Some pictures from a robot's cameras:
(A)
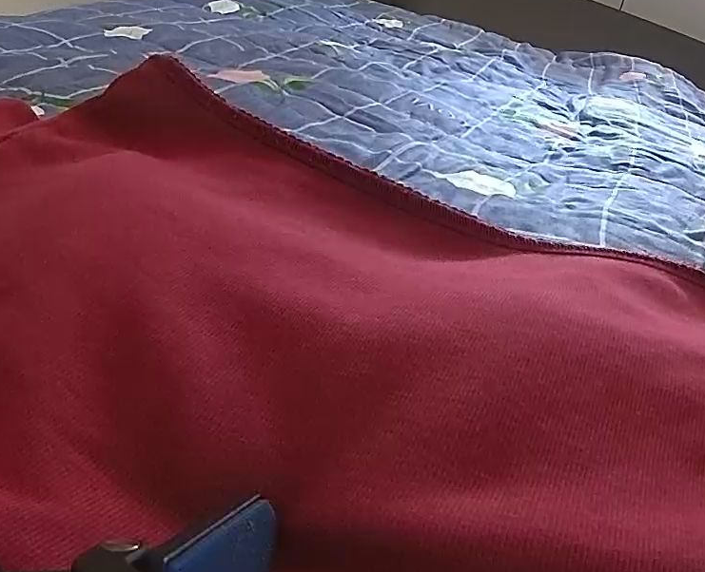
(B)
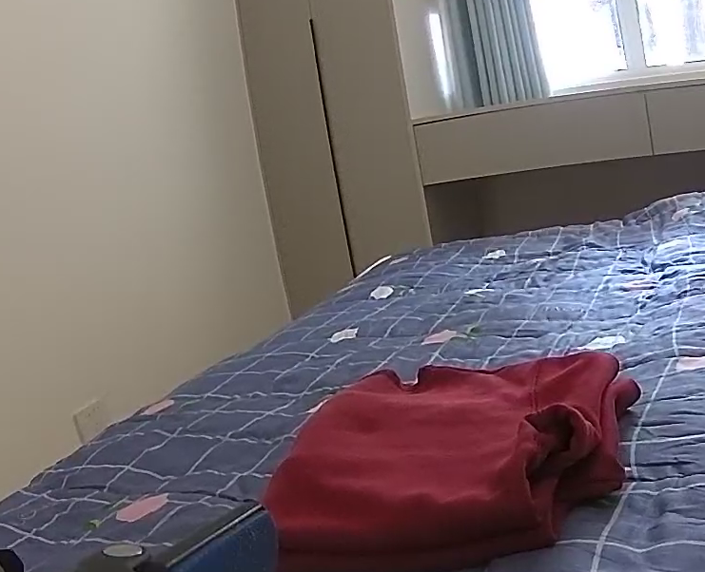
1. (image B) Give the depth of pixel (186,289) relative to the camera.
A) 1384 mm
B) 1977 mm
B
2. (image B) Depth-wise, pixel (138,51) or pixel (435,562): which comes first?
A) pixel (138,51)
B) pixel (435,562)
B
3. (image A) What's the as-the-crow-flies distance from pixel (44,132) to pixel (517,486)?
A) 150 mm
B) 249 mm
B
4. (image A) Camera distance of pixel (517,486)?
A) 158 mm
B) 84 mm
A
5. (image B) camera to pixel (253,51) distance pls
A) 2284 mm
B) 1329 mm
A
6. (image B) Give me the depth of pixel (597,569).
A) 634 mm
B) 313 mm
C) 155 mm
B
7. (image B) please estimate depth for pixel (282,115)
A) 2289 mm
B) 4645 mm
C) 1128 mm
A
